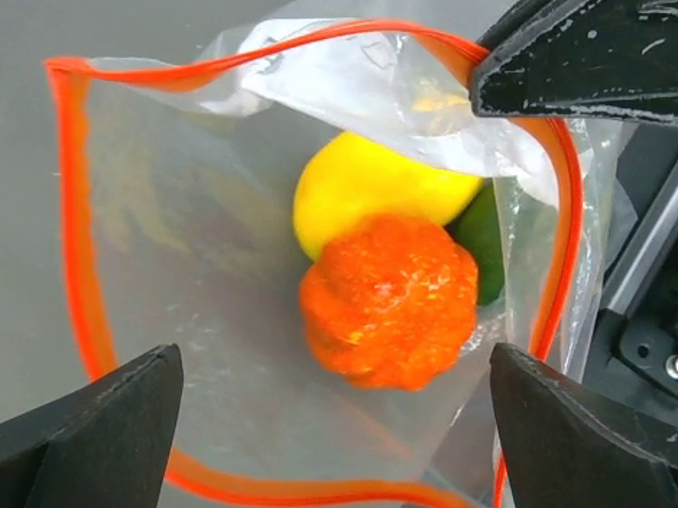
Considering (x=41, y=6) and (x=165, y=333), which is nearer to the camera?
(x=165, y=333)

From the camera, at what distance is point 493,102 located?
0.425ft

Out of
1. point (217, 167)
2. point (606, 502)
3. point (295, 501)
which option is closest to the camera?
point (606, 502)

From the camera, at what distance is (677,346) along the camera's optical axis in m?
0.32

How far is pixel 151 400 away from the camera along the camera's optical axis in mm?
124

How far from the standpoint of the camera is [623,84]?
0.400 ft

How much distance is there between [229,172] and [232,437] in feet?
0.47

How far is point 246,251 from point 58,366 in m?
0.11

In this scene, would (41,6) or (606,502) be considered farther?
(41,6)

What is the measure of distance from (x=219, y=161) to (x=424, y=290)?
0.15 metres

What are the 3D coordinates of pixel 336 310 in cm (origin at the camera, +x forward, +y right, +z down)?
(23.6, -0.1, 2.4)

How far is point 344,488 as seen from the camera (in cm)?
28.7

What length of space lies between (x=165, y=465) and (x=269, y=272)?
0.18 metres

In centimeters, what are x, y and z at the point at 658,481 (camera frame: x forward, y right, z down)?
(7.0, 4.0, 2.9)

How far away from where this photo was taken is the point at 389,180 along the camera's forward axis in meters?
0.27

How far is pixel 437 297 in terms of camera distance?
24.0cm

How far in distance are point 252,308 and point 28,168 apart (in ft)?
0.47

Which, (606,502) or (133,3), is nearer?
(606,502)

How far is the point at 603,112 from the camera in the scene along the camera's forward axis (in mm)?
127

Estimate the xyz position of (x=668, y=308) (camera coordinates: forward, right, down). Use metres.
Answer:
(0.322, 0.189, 0.032)

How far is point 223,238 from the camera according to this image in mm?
310

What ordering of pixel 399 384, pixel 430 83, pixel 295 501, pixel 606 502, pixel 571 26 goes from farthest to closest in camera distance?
pixel 295 501 > pixel 399 384 > pixel 430 83 > pixel 571 26 > pixel 606 502

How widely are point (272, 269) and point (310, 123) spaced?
8.9cm
